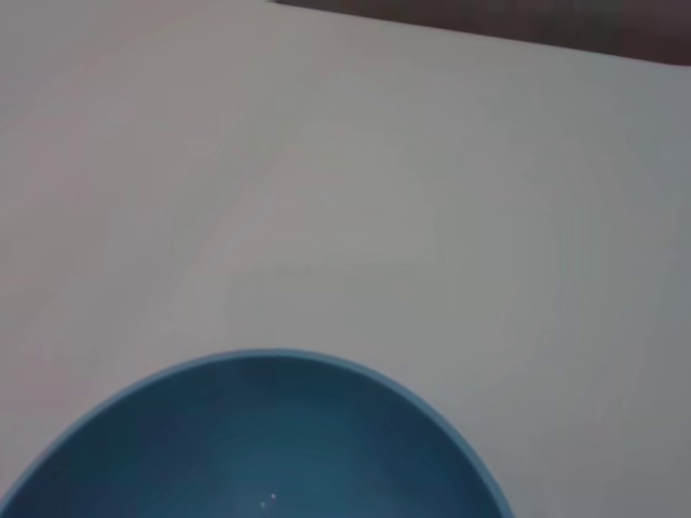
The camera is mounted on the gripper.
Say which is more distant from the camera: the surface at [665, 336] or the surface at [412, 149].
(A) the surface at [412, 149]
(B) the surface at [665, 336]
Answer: (A) the surface at [412, 149]
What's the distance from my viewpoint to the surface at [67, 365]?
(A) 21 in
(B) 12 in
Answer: (B) 12 in
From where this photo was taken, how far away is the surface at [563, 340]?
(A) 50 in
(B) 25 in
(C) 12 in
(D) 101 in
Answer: (C) 12 in
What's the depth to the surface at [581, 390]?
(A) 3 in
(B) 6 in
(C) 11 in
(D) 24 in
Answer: (C) 11 in
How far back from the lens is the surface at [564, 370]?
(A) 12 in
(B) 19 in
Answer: (A) 12 in
